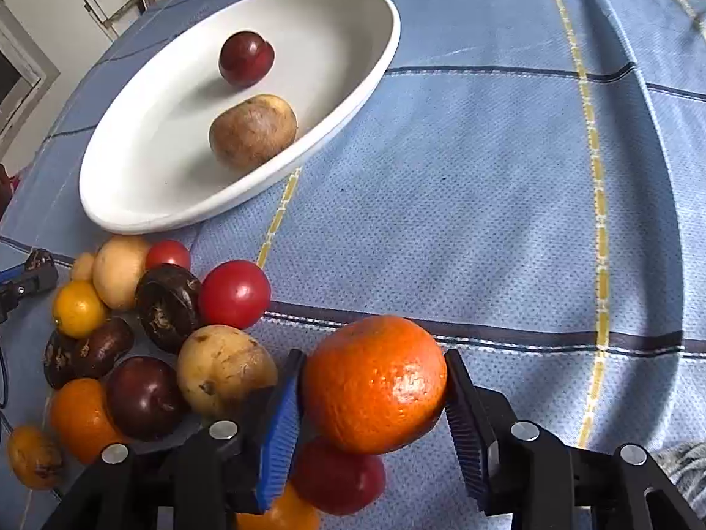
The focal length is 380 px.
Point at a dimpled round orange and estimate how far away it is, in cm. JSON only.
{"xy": [375, 375], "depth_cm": 9.4}
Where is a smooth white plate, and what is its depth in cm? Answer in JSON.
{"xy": [151, 171], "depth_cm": 22.8}
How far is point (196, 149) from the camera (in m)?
0.225
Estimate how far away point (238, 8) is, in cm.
27.4
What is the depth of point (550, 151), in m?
0.167
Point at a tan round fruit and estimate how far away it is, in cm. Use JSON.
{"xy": [222, 364], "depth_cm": 12.5}
